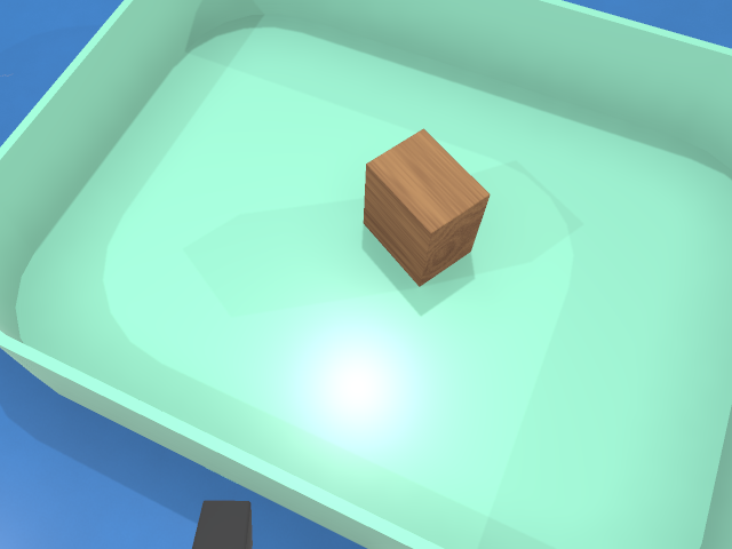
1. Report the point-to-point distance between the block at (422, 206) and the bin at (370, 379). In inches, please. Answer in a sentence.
The distance separating the block at (422, 206) and the bin at (370, 379) is roughly 3.0 inches.
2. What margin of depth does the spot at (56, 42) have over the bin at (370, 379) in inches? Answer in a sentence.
The spot at (56, 42) is farther from the camera than the bin at (370, 379) by 3.5 inches.
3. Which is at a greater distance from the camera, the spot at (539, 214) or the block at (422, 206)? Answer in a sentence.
Measured from the camera, the farther of the spot at (539, 214) and the block at (422, 206) is the spot at (539, 214).
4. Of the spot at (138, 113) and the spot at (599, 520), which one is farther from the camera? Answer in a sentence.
When the spot at (599, 520) and the spot at (138, 113) are compared by camera distance, the farther is the spot at (138, 113).
